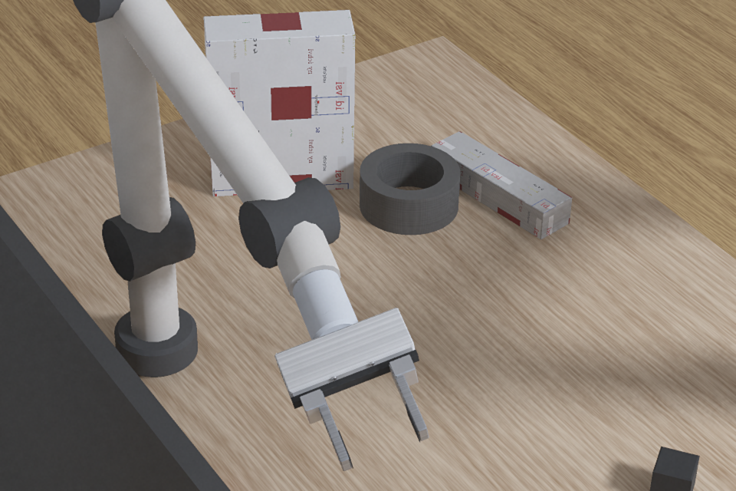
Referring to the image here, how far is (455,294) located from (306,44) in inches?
12.42

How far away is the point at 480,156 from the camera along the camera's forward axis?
203.7 centimetres

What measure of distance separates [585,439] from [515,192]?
36.6 centimetres

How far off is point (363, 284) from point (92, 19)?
1.574 ft

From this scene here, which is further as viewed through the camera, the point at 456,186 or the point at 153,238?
the point at 456,186

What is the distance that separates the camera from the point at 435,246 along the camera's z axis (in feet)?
6.429

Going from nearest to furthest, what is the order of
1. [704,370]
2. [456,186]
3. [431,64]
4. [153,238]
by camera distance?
1. [153,238]
2. [704,370]
3. [456,186]
4. [431,64]

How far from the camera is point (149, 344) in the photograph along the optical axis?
1765 millimetres

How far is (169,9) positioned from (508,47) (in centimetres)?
235.6

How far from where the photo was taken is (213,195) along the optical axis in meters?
2.028

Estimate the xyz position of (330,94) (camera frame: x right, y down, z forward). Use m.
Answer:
(-0.042, -0.167, 1.965)

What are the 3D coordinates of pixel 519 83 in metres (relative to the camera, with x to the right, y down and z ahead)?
(0.319, -0.342, 3.746)

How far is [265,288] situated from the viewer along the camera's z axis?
74.66 inches

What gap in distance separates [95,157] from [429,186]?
0.396 m

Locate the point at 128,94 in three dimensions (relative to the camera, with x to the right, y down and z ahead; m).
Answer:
(-0.217, -0.136, 1.610)

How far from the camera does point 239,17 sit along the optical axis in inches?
76.75

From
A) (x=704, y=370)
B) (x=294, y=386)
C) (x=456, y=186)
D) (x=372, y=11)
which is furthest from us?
(x=372, y=11)

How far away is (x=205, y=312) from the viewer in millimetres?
1862

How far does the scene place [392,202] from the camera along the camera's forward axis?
76.94 inches

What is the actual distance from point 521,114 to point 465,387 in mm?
514

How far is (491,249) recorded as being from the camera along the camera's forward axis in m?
1.957

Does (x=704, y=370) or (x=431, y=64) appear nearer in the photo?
(x=704, y=370)

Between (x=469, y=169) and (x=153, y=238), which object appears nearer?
(x=153, y=238)
